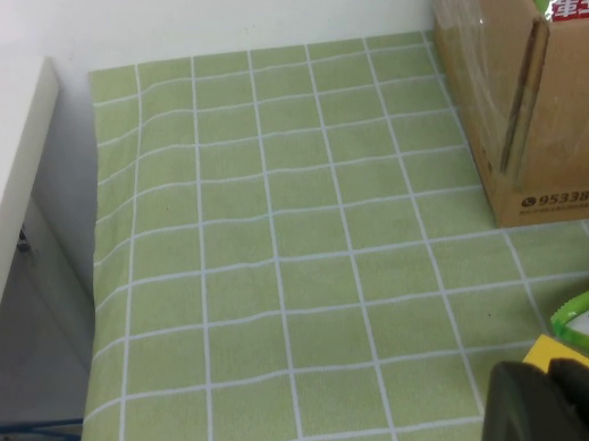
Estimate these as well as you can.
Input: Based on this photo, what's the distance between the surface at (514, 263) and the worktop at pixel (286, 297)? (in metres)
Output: It comes to 0.145 metres.
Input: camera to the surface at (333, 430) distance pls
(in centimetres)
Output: Depth: 37.3 centimetres.
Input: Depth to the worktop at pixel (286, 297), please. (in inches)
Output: It's 17.1 inches away.
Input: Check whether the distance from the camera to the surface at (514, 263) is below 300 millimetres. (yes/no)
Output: no
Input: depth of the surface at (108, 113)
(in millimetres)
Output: Maybe 593 millimetres.
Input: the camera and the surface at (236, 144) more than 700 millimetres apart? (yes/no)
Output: no
